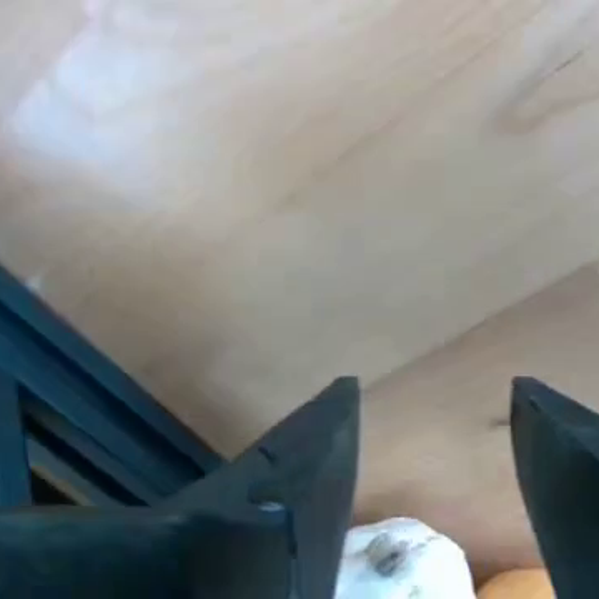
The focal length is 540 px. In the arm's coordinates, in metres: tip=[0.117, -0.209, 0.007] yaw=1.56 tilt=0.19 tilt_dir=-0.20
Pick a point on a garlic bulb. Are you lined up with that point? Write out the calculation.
Garlic bulb: at (403, 558)
Where the gripper would land: (415, 344)
Offset right in the picture ≈ -0.002 m
Offset up in the picture ≈ -0.045 m
Picture right, in the arm's axes = (cos(yaw), sin(yaw)) = (cos(1.56), sin(1.56)) = (0.011, 1.000)
Picture up, in the arm's axes = (-sin(yaw), cos(yaw)) = (-1.000, 0.011)
Move = offset right × picture right + offset up × picture up = -0.002 × (0.011, 1.000) + (-0.045) × (-1.000, 0.011) = (0.045, -0.002) m
Target = tip + move = (0.117, -0.209) + (0.045, -0.002) = (0.162, -0.211) m
Length of the move = √(0.045² + (-0.002)²) = 0.045 m
Lined up (within 0.02 m)? 0.045 ≥ 0.02, so no
